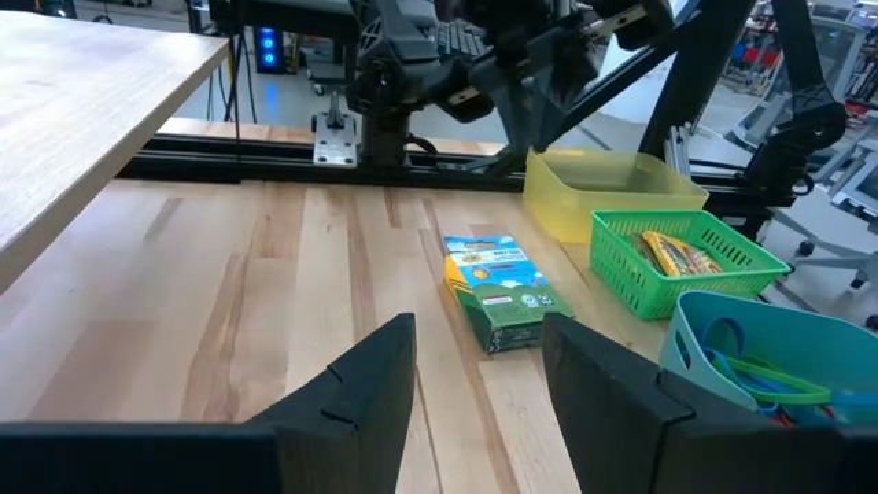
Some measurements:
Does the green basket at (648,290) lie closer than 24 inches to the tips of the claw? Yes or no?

Yes

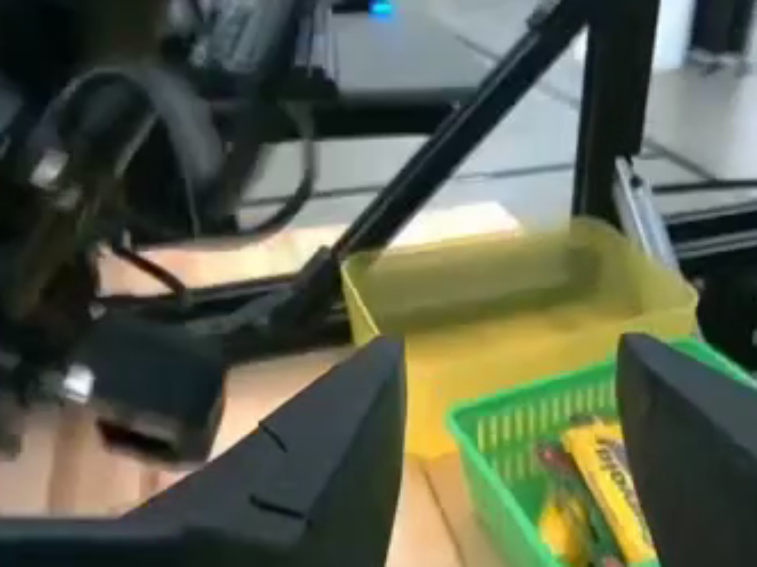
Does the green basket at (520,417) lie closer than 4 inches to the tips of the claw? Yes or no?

No

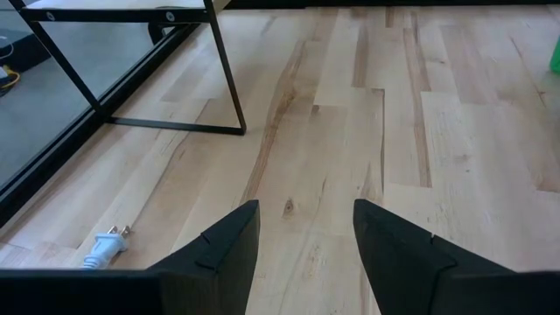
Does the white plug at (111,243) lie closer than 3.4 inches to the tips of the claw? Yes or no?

No

